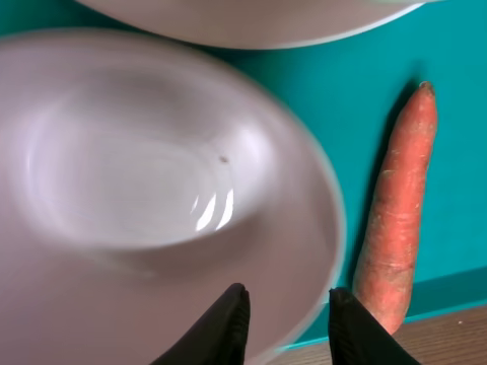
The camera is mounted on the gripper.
### If I poke the carrot on its right side, will it slide toward the centre of the photo?
a: no
b: yes
b

### Which way should the gripper drift, right or left, to steer clear of the carrot?
a: left
b: right
a

